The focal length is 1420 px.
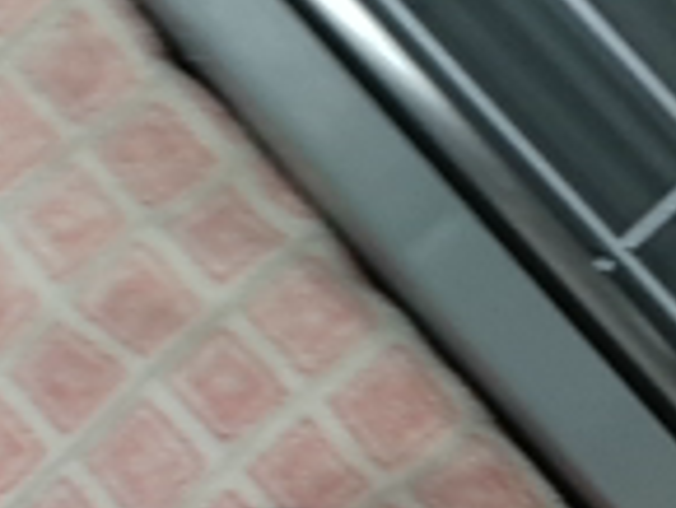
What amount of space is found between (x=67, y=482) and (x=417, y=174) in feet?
0.292

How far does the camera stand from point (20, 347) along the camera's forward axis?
26.8 centimetres

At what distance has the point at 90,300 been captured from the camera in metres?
0.265

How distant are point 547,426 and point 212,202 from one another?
7.4cm

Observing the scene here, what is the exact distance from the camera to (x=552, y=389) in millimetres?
248

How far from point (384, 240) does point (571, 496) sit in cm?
6.3

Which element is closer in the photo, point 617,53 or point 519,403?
point 519,403

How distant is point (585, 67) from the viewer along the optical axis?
33.5 centimetres

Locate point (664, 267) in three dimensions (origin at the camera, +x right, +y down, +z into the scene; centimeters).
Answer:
(7.4, 0.3, 33.4)

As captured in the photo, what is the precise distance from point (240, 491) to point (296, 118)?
0.074 metres

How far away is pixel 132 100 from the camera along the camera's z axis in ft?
0.866

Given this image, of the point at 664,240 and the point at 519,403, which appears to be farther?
the point at 664,240

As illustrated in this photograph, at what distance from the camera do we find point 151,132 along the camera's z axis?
0.267 metres

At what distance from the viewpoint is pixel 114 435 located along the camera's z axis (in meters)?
0.268

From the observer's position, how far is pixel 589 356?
0.816ft

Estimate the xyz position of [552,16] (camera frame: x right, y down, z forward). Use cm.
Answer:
(4.9, -5.5, 33.5)

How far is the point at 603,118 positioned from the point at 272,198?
9.9 centimetres

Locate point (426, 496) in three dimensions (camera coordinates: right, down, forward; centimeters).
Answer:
(1.6, 4.5, 26.7)

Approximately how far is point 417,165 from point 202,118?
4.5 cm

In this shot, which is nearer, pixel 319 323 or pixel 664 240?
pixel 319 323

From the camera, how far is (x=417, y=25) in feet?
1.083
